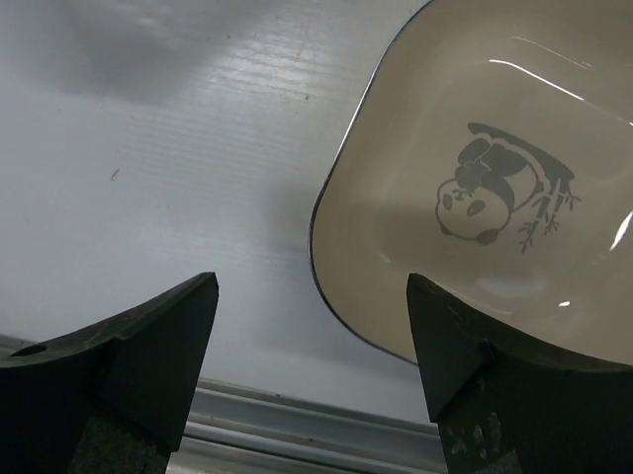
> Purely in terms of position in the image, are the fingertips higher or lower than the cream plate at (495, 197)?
lower
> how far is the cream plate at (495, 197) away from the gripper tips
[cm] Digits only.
8.9
